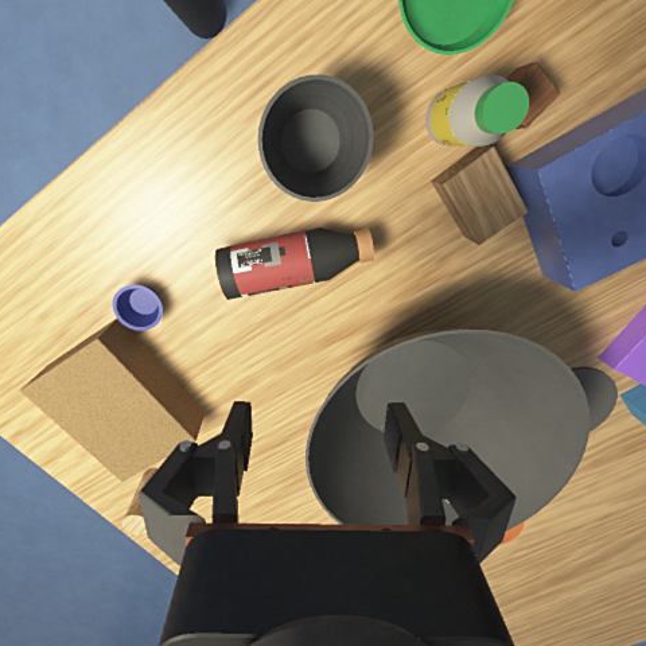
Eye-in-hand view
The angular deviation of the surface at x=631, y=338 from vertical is 1 degree.
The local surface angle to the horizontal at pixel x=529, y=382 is 60 degrees.
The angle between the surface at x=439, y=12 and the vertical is 90 degrees.
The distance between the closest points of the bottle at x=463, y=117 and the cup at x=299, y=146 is 0.063 m.
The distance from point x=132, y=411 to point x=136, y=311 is 0.104 m.
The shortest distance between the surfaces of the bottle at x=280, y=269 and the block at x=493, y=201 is 0.071 m.
